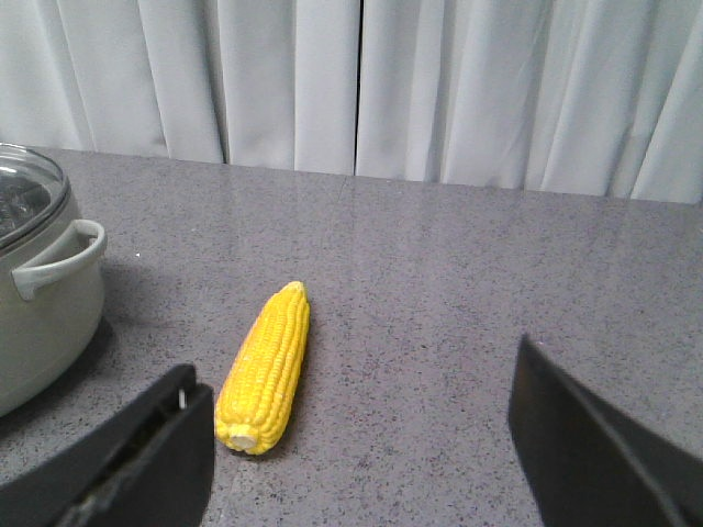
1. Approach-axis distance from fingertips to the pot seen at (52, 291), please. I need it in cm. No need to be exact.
Estimated 25 cm.
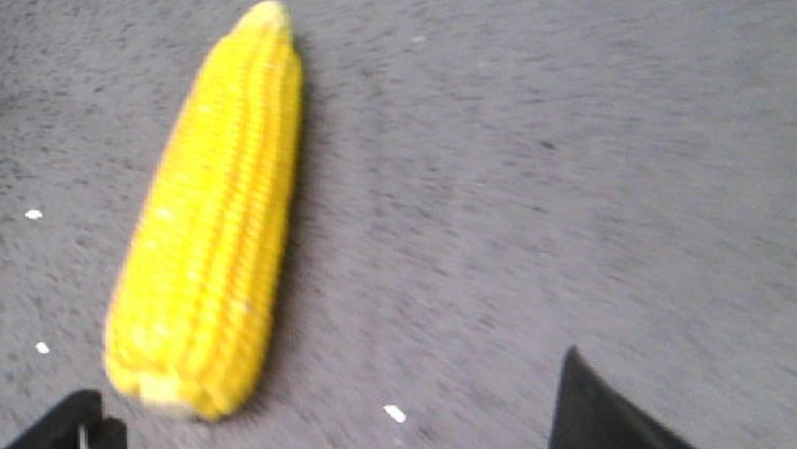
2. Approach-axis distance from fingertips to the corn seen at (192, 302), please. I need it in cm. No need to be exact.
Estimated 12 cm.
